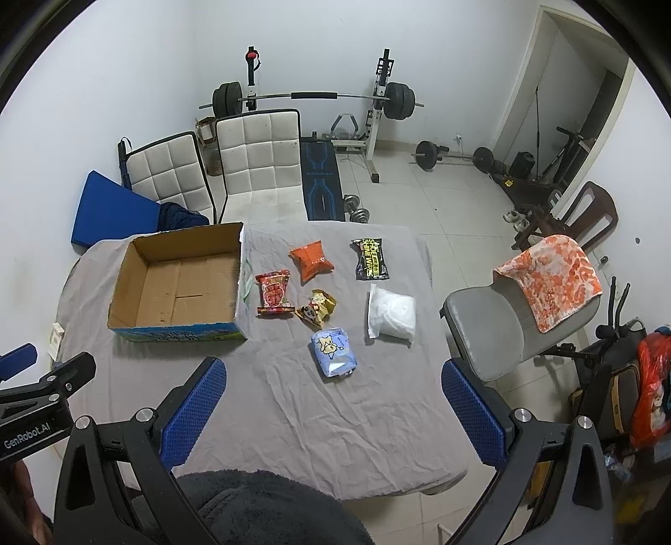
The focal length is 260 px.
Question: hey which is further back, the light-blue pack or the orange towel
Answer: orange towel

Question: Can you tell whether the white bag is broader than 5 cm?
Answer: yes

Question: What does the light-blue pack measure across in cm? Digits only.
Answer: 7.2

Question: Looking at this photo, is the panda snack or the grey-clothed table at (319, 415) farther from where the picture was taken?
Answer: panda snack

